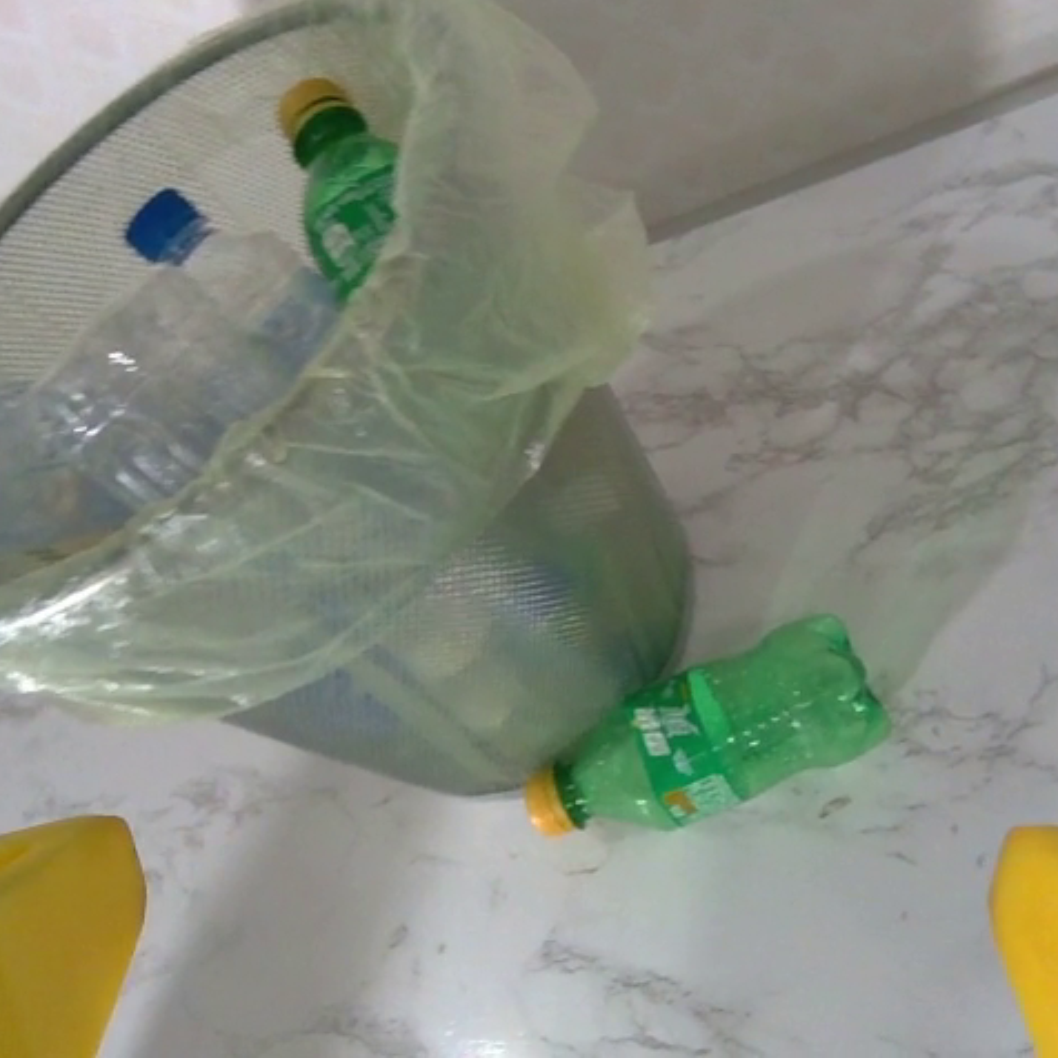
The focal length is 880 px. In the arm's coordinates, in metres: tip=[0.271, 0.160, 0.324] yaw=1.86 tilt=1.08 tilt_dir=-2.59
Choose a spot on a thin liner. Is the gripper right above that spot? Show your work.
Thin liner: pixel (496, 281)
Going straight down, the gripper lands at: (931, 1047)
Error right in the picture ≈ -0.039 m
Error up in the picture ≈ 0.153 m
Picture right, in the arm's axes = (cos(yaw), sin(yaw)) = (cos(1.86), sin(1.86)) = (-0.285, 0.958)
Picture up, in the arm's axes = (-sin(yaw), cos(yaw)) = (-0.958, -0.285)
Move = error right × picture right + error up × picture up = -0.039 × (-0.285, 0.958) + 0.153 × (-0.958, -0.285) = (-0.135, -0.081) m
Goal = tip + move = (0.271, 0.160) + (-0.135, -0.081) = (0.136, 0.079) m
Distance to move = √((-0.135)² + (-0.081)²) = 0.157 m
Lined up (within 0.02 m)? 0.157 ≥ 0.02, so no
